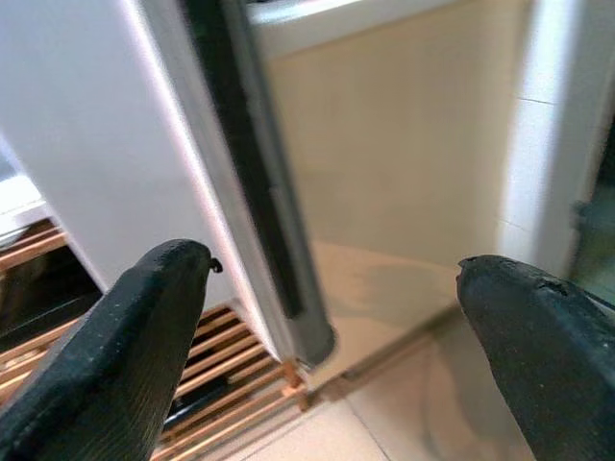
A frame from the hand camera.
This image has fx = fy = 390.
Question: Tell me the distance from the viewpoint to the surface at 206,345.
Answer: 772 mm

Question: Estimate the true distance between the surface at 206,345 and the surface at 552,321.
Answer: 777 mm

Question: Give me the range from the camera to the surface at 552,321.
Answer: 68 mm

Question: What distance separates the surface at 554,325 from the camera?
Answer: 67 mm

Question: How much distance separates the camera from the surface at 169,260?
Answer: 78 mm

